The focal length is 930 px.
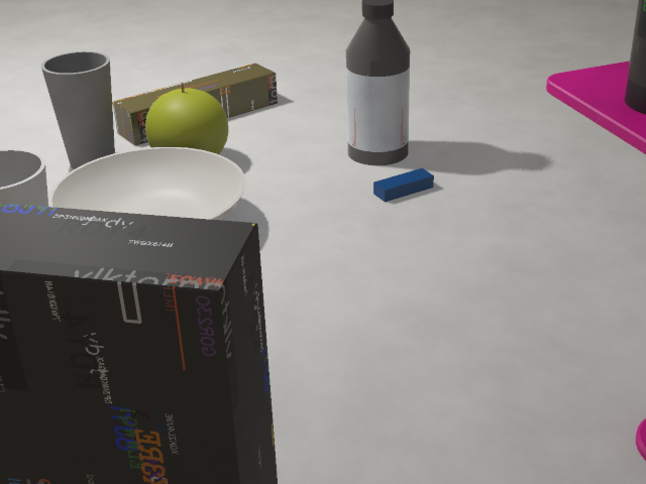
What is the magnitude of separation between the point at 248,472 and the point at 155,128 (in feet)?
1.73

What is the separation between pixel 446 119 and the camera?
1.03 m

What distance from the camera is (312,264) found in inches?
30.65

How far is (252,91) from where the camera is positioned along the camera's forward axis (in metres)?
1.06

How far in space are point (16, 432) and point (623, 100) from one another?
1.217 ft

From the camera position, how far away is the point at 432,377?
64.7cm

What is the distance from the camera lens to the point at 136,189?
88.4 centimetres

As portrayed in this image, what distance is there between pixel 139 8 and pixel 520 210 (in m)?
0.81

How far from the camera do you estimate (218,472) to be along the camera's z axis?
1.394ft

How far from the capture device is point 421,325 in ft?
2.30

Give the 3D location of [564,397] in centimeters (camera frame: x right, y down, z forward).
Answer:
(16.2, 10.5, 62.4)

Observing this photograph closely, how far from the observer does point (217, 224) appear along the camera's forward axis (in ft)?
1.38

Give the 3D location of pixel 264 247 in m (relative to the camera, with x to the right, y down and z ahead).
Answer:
(-0.050, 0.005, 0.805)

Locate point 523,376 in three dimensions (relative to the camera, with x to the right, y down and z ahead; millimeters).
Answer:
(139, 93, 644)

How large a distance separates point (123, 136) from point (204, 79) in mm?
115

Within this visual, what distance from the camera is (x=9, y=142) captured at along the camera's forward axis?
3.316 feet
